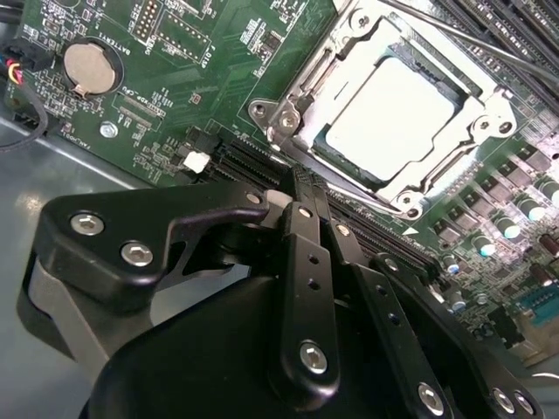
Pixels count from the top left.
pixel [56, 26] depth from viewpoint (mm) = 134
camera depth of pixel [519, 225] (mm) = 181
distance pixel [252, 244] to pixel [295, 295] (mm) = 36
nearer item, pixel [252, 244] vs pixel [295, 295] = pixel [295, 295]
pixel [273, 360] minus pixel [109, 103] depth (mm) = -89
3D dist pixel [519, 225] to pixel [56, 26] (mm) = 234
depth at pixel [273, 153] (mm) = 162
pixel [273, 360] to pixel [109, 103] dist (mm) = 136
